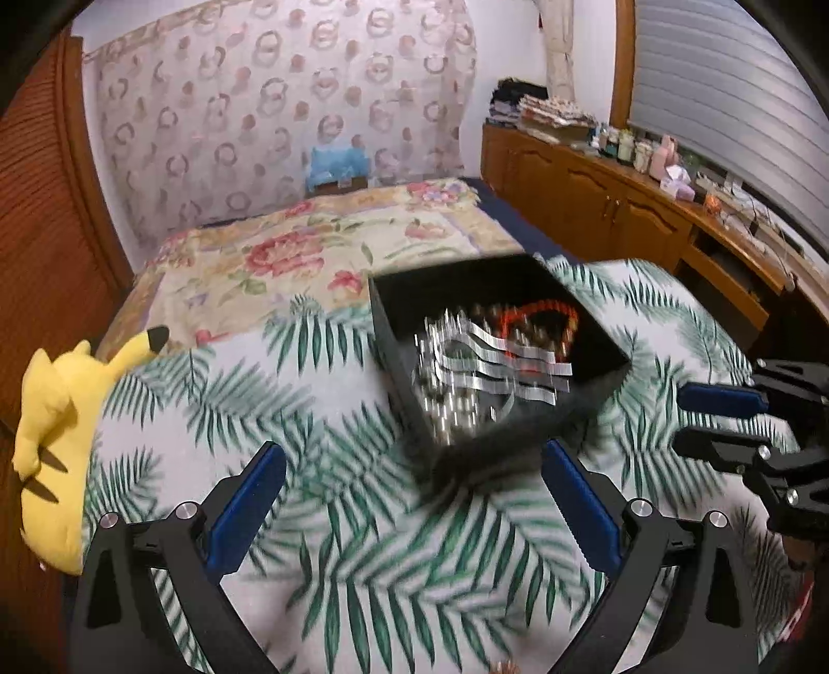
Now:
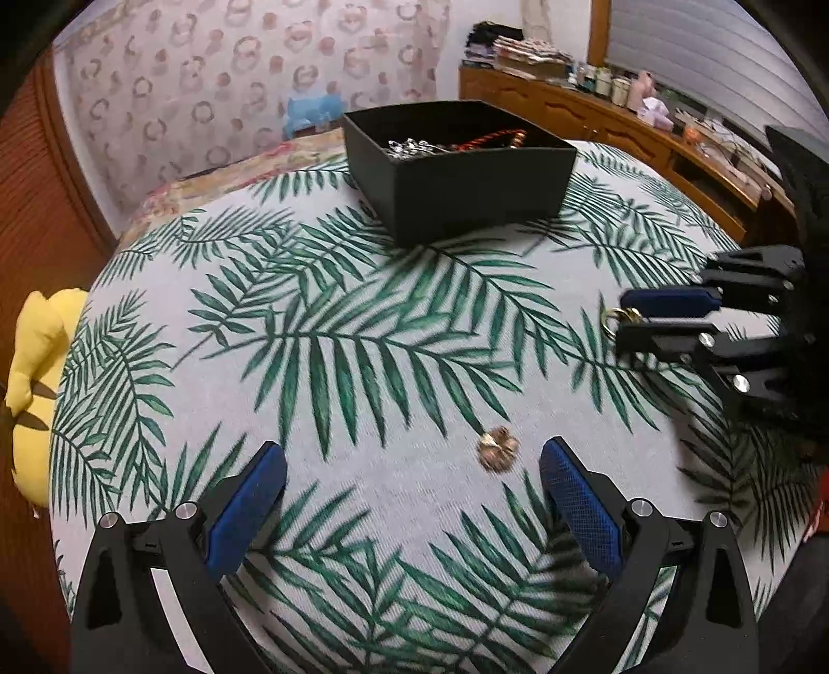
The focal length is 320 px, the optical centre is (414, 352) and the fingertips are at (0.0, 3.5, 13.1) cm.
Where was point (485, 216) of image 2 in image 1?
[522, 440]
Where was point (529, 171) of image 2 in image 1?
[579, 406]
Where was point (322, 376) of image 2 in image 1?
[361, 621]
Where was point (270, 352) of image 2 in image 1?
[310, 591]
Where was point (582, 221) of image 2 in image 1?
[618, 417]
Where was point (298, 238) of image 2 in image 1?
[323, 448]
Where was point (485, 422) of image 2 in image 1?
[493, 662]
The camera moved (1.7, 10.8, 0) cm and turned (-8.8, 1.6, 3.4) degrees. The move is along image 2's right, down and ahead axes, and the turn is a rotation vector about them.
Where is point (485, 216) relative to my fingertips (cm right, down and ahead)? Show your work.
In image 1: (522, 440)
Lens distortion: too large to triangulate
Depth ≈ 18.1 cm
Right of the camera ≈ 4.4 cm
Down from the camera ≈ -8.4 cm
From the fingertips = (right, down, depth) − fingertips = (4.4, -8.4, 18.1) − (0.0, 3.5, 13.1) = (4.4, -11.9, 5.0) cm
Would closing now pinch that exact spot? no
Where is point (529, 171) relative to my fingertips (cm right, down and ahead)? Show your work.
In image 1: (579, 406)
Lens distortion: too large to triangulate
Depth ≈ 16.0 cm
Right of the camera ≈ 6.9 cm
Down from the camera ≈ -10.9 cm
From the fingertips = (right, down, depth) − fingertips = (6.9, -10.9, 16.0) − (0.0, 3.5, 13.1) = (6.9, -14.4, 2.9) cm
Would closing now pinch that exact spot? no
